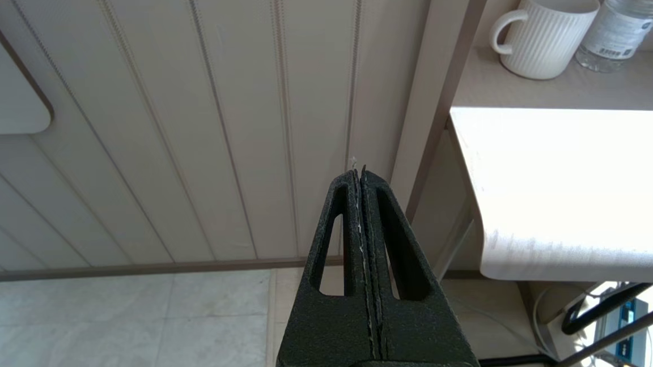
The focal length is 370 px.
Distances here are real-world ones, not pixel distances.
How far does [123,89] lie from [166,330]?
713 mm

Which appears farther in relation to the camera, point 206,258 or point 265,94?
point 206,258

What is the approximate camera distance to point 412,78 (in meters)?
0.68

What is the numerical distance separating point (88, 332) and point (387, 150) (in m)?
1.00

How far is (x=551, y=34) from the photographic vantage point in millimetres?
486

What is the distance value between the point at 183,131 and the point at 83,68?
0.643 feet

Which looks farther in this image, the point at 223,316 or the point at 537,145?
the point at 223,316

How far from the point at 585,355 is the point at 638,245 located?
73.7cm

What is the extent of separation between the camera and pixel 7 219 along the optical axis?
96.4cm

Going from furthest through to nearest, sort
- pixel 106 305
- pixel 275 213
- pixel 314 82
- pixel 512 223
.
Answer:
1. pixel 106 305
2. pixel 275 213
3. pixel 314 82
4. pixel 512 223

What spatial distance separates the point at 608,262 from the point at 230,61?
60.0 cm

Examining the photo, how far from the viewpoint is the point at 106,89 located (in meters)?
0.68

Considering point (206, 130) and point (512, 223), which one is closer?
point (512, 223)

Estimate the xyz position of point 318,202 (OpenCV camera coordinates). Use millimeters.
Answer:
(-25, 50, 940)

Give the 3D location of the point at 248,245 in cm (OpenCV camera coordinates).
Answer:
(-23.4, 18.5, 108.4)

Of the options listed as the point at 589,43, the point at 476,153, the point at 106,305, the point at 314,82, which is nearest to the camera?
the point at 476,153

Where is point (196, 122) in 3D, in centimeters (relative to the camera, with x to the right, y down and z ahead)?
(-26.2, -12.0, 73.8)

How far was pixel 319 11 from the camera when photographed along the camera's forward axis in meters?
0.58

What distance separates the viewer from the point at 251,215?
38.48 inches

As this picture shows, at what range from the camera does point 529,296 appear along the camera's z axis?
110.6cm

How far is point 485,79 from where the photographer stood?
0.54 m

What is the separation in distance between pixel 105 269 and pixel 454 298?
110.1 cm

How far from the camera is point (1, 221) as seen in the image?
0.97 metres
